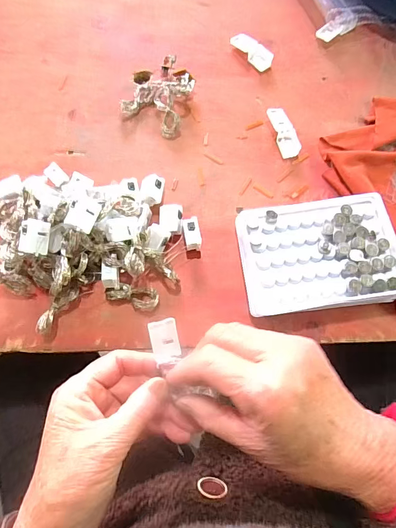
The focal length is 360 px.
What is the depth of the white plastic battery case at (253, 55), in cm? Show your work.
Opposite edges: (235, 35), (270, 68)
Physical size ≈ 5.5 cm
Apparent size = √((270 - 235)² + (68 - 35)²) = 48 px
Distance = focal length × physical size / apparent size = 360 × 5.5 / 48 = 41.2 cm
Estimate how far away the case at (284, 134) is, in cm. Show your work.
Opposite edges: (275, 108), (294, 158)
Physical size ≈ 5.6 cm
Apparent size = √((294 - 275)² + (158 - 108)²) = 53 px
Distance = focal length × physical size / apparent size = 360 × 5.6 / 53 = 38.0 cm
